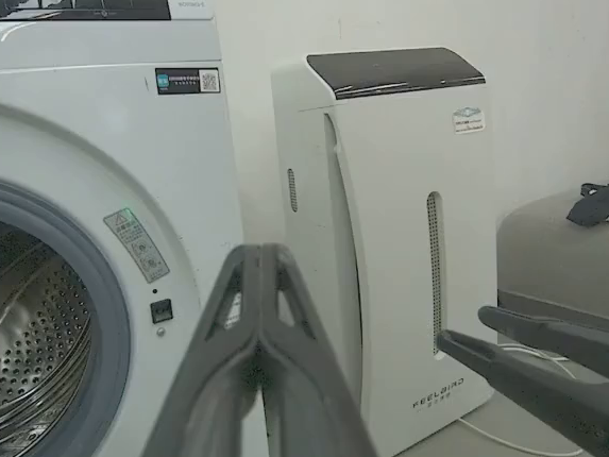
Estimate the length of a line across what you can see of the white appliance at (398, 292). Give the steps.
Actual span ~ 73.5 cm
Opposite edges: (377, 51), (412, 444)
Span in pixels = sqrt((412 - 377)**2 + (444 - 51)**2) = 395 px
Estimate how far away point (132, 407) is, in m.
0.529
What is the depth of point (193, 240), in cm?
51.9
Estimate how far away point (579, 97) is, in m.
1.532
